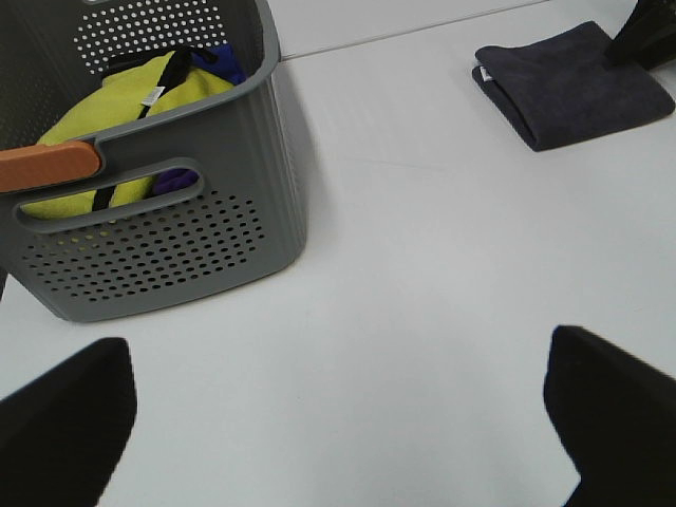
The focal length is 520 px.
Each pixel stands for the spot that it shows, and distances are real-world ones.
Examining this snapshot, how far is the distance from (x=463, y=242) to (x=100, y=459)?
37.6cm

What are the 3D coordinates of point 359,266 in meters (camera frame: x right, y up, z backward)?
(0.020, -0.031, -0.442)

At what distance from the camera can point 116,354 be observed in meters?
0.112

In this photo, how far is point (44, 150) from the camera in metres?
0.286

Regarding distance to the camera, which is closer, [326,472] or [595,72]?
[326,472]

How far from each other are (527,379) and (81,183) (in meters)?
0.315

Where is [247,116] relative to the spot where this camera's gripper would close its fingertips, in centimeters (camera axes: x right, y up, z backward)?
(-5.3, 10.0, -19.0)

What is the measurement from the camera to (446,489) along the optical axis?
0.322 meters

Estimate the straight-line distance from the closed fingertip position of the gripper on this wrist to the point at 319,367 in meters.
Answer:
0.275

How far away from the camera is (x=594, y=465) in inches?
4.07

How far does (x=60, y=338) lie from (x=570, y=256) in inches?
16.58

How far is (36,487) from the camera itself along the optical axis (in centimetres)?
8.4

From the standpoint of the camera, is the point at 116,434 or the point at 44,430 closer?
the point at 44,430

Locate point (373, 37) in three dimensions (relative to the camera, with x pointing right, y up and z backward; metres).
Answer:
(0.048, 0.249, -0.677)

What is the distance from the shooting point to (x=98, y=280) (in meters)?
0.390

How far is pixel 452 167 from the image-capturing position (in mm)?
507

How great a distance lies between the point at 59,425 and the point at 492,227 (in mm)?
406

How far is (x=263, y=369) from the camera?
0.392 m

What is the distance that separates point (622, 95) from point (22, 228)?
1.746 ft

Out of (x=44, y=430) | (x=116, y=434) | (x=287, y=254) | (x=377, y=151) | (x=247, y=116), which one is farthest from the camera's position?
(x=377, y=151)

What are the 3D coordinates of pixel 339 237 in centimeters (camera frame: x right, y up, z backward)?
(0.3, -0.6, -46.6)

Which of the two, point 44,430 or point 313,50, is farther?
point 313,50

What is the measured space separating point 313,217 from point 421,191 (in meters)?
0.105

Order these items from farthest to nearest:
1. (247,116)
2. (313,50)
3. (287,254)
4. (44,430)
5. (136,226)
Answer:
(313,50)
(287,254)
(136,226)
(247,116)
(44,430)

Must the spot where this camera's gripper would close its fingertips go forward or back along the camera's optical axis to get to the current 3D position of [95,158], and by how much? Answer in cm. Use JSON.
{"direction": "forward", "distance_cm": 17.3}

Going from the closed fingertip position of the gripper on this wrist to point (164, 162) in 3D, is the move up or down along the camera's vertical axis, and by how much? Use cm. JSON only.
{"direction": "up", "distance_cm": 7.3}

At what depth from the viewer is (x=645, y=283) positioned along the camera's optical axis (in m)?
0.401
